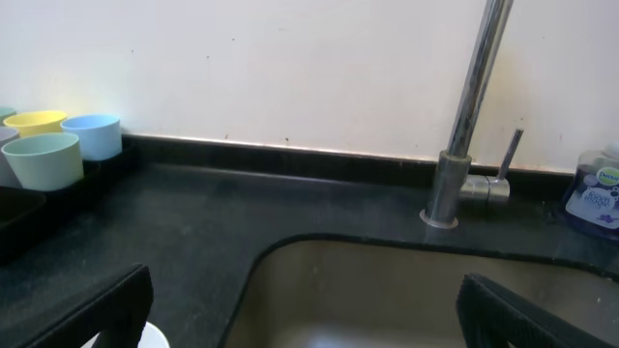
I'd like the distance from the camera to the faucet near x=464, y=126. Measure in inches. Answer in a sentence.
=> The range from the camera to the faucet near x=464, y=126 is 13.7 inches.
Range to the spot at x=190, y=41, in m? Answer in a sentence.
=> The z-distance from the camera to the spot at x=190, y=41 is 0.448 metres.
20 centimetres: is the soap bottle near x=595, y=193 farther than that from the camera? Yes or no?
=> Yes
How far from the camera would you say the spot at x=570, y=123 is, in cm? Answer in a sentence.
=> Seen from the camera, the spot at x=570, y=123 lies at a depth of 43.7 centimetres.
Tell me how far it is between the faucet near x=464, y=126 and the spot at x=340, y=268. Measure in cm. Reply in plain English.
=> Straight-line distance, the faucet near x=464, y=126 to the spot at x=340, y=268: 20.7 centimetres.
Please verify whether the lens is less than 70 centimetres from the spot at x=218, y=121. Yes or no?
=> Yes
